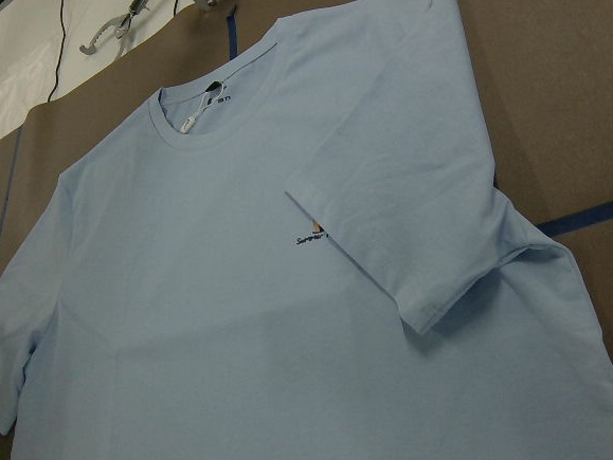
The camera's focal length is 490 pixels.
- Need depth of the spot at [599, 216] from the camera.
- 273mm.
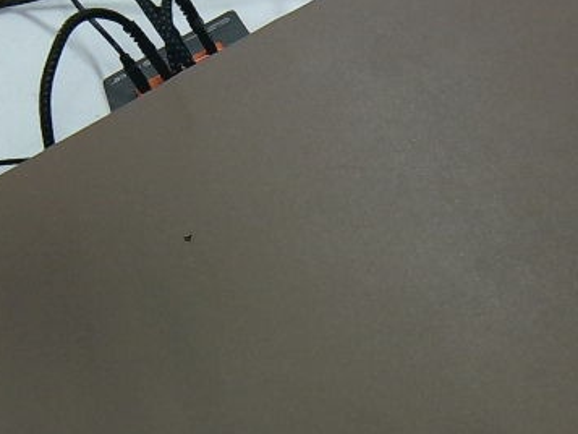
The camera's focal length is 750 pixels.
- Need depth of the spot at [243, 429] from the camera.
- 263mm.
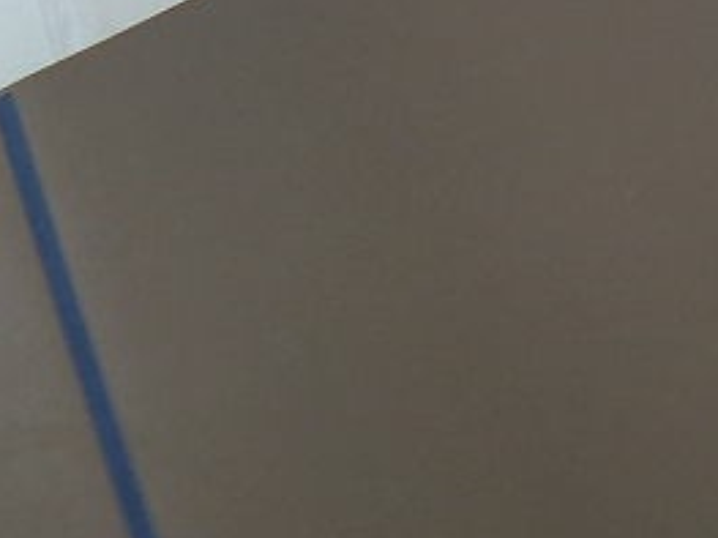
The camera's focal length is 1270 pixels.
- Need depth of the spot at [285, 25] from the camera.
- 536mm.
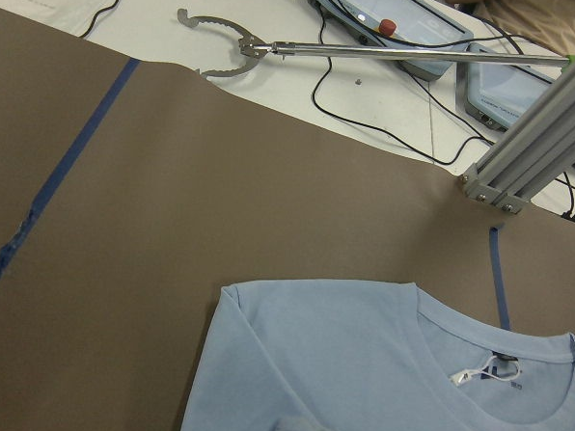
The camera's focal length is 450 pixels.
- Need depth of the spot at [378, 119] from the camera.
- 700mm.
